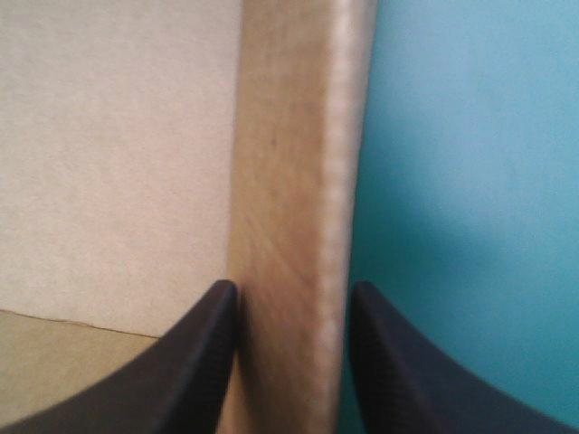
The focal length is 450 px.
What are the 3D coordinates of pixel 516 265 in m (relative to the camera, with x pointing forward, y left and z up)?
(0.164, -0.083, -0.025)

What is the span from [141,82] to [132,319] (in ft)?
0.334

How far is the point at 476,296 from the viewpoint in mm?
168

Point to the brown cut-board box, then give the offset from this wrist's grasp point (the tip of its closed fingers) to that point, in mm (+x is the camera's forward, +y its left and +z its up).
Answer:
[117,164], offset (68, 74, 46)

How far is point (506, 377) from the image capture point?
0.168 metres

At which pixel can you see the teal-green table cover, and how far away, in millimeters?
(470, 182), 163 millimeters

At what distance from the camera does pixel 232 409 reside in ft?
0.456

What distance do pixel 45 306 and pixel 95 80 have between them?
0.103 meters

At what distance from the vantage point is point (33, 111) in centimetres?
19.4

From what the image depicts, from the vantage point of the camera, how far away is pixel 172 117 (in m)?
0.183

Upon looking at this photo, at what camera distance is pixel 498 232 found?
16.4cm

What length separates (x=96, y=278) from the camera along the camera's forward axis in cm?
19.8

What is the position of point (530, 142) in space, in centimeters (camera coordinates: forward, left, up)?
(15.8, -8.5, 1.9)

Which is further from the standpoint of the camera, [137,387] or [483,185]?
[483,185]

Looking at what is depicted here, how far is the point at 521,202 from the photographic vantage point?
16.1 cm

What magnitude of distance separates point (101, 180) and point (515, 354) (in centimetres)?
17.8

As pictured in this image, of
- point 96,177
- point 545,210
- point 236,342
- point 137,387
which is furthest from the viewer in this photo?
point 96,177

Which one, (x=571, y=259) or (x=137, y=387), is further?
(x=571, y=259)

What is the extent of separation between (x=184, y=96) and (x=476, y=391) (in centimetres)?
14.9
